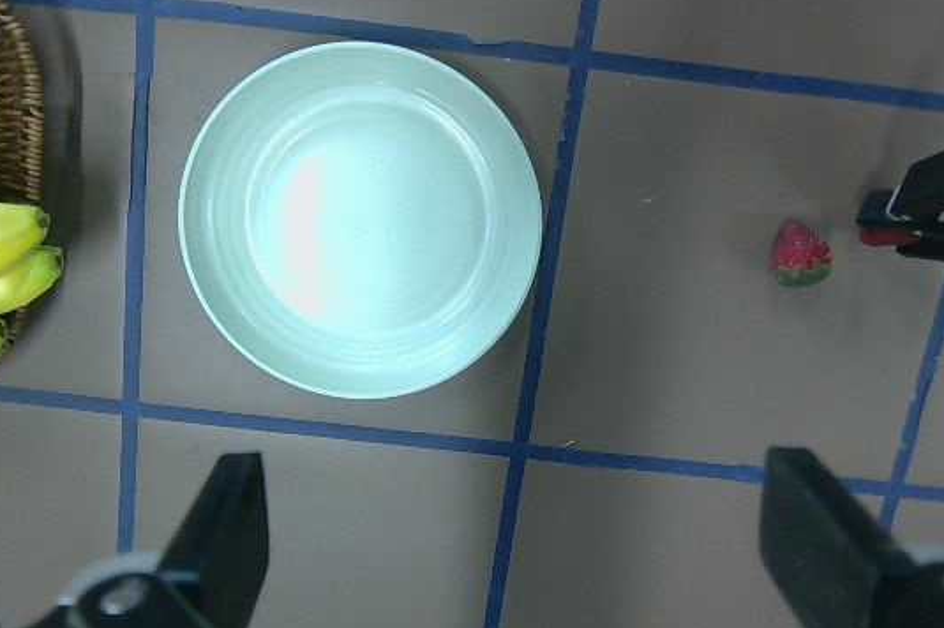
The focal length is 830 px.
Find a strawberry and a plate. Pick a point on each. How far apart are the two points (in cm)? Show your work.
Strawberry: pixel (801, 256), depth ~ 45.3 cm
Plate: pixel (359, 216), depth ~ 46.3 cm
Offset in the image plane ~ 24.5 cm
Depth offset = 46.3 - 45.3 = 1.0 cm
Total distance = sqrt(offset in the image plane**2 + depth offset**2) = sqrt(24.5**2 + 1.0**2) = 24.5 cm
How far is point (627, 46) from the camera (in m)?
0.449
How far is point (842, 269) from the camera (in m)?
0.482
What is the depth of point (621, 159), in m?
0.464
